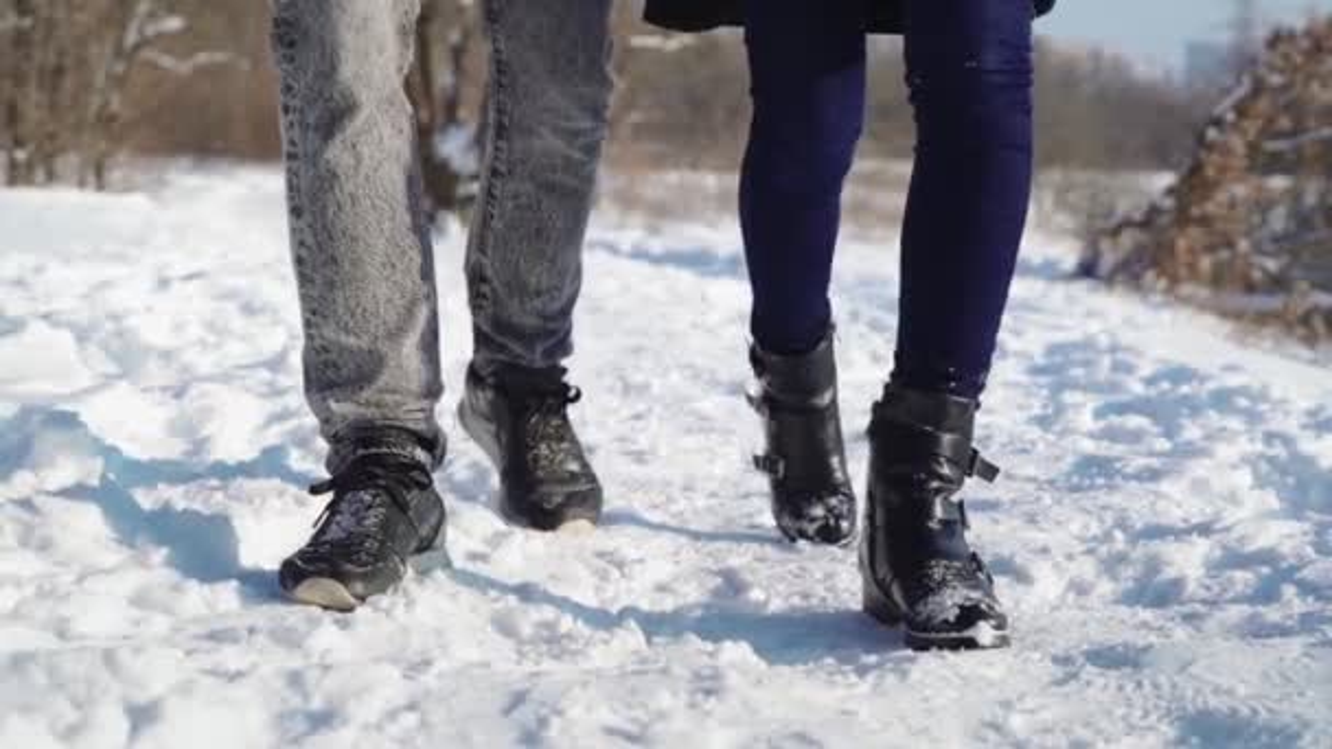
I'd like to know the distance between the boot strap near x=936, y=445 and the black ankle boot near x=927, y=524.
0.07 m
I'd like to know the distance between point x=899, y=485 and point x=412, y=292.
0.49 m
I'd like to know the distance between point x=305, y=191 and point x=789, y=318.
0.50 m
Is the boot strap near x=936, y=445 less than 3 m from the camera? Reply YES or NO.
YES
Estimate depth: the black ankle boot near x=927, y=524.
1.88 m
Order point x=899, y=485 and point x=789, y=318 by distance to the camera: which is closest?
Point x=899, y=485
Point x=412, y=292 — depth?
2.08 m
